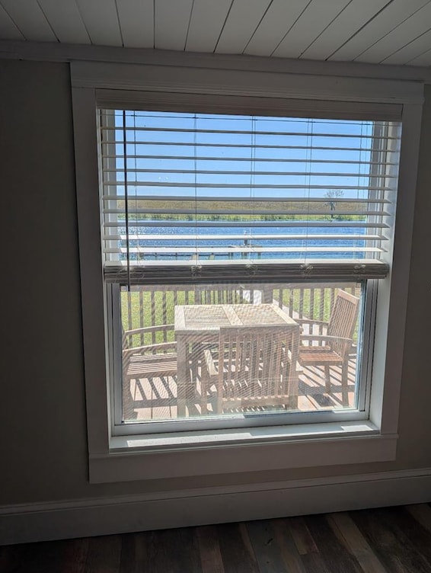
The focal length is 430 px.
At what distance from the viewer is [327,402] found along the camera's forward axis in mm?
2147

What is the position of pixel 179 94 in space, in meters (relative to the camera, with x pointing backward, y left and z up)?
(-1.75, 0.14, 0.77)

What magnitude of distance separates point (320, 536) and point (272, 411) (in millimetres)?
582

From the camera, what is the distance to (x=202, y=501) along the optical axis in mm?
2010

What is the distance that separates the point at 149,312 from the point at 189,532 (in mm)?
1022

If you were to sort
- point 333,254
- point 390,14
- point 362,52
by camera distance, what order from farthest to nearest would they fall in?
point 333,254 > point 362,52 > point 390,14

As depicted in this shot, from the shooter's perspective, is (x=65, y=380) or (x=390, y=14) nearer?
(x=390, y=14)

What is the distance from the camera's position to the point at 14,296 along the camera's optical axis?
1.79m

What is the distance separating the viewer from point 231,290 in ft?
6.52

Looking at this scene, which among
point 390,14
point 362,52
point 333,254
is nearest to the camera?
point 390,14

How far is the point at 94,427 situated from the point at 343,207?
1.48 m

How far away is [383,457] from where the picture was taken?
210cm

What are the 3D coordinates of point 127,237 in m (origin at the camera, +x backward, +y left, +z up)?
(-1.80, 0.36, 0.20)

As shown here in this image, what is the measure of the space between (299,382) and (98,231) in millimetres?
1174

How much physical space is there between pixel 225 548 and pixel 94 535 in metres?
0.59

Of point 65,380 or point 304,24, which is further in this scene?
point 65,380

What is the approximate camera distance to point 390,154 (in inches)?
77.0

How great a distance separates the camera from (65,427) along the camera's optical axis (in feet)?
6.23

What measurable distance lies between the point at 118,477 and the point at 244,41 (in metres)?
1.86

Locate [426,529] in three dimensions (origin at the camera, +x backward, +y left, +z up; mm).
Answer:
(-1995, -986, -1135)

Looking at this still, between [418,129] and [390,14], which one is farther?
[418,129]

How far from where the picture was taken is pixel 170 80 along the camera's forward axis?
1.73 meters

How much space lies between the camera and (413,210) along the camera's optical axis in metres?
1.95
